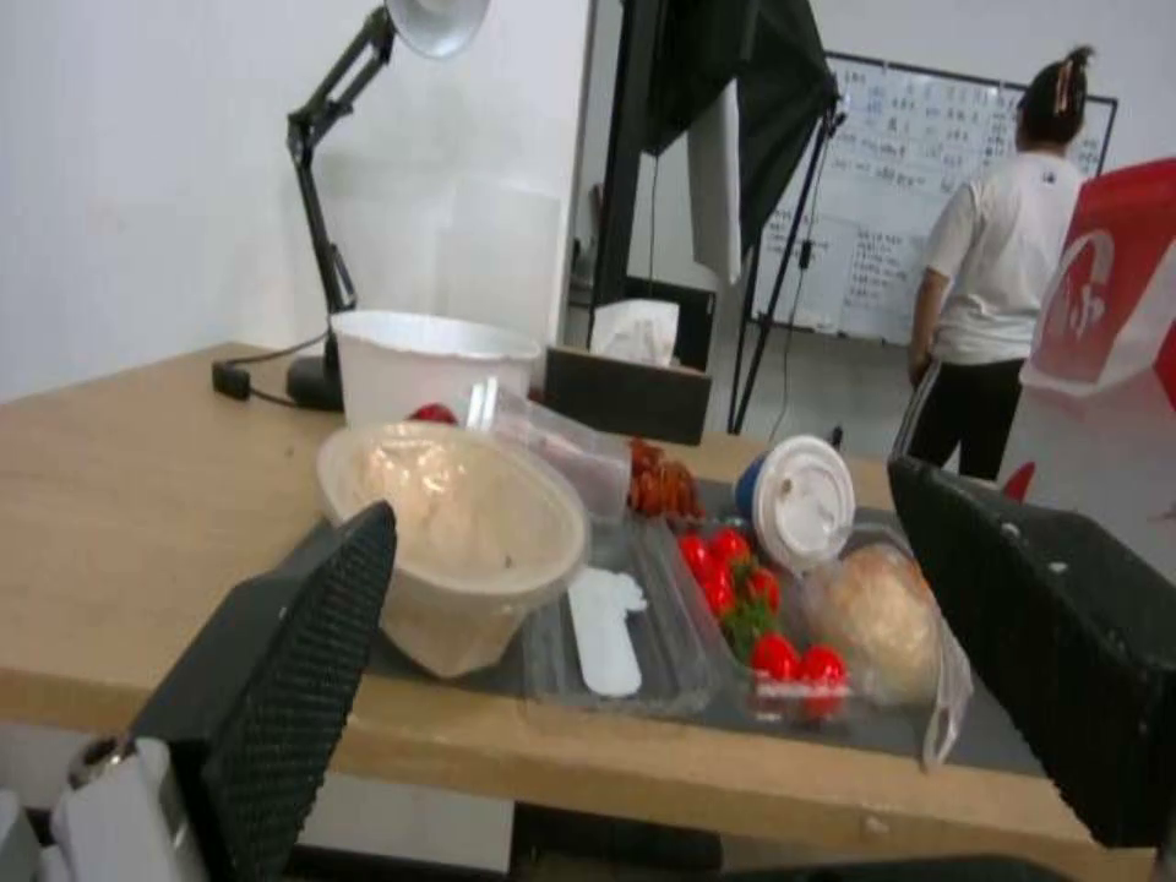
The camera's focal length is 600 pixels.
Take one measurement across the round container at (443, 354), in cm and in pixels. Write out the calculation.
Actual size ≈ 21.2 cm
Edge pixels: (342, 371), (535, 340)
Apparent size = √((535 - 342)² + (371 - 340)²) = 195 px
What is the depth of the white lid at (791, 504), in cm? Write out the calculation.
Actual size ≈ 8.3 cm
Edge pixels: (752, 504), (854, 504)
Apparent size = 854 - 752 = 102 px
Distance from the camera = focal length · actual size / apparent size = 600 · 8.3 / 102 = 48.8 cm
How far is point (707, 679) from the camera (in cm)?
30.4
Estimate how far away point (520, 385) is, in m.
0.584
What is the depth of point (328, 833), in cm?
102.0
